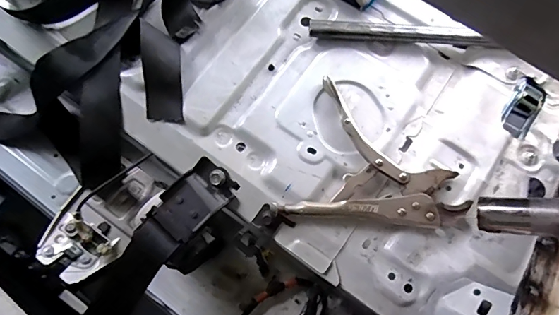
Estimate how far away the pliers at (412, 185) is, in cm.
45.7
